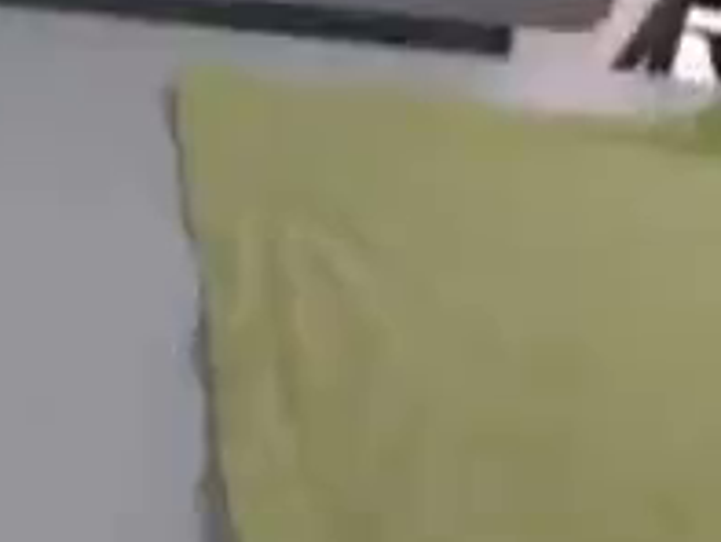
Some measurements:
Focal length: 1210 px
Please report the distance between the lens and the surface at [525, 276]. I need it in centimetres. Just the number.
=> 43.1
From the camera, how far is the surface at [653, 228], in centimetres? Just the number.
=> 49.0
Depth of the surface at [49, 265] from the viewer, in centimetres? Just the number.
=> 38.6
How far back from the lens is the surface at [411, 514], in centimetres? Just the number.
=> 29.8
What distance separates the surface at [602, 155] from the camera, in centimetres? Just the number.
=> 55.6
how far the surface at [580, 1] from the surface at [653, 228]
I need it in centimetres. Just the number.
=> 67.9
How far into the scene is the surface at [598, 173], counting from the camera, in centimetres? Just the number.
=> 53.6
